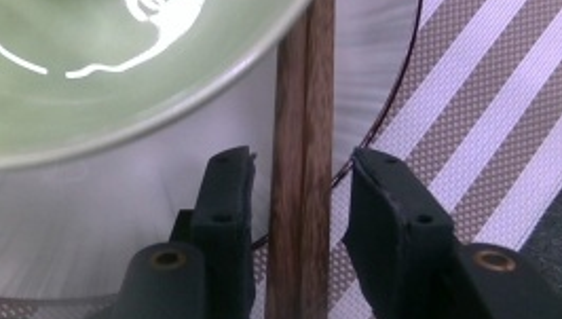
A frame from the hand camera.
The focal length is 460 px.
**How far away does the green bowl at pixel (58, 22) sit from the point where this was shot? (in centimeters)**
About 12.1 cm

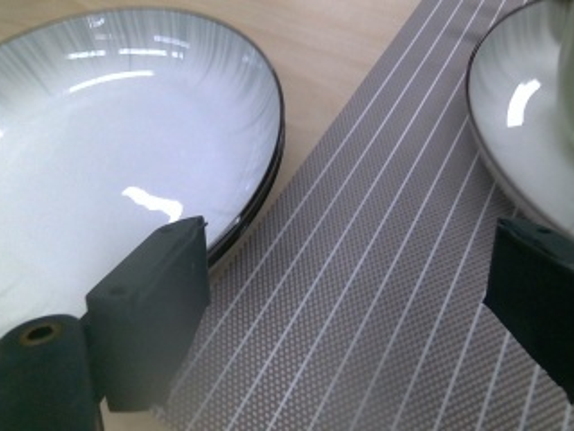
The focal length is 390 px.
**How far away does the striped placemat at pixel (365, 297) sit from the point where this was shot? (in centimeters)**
About 16.1 cm

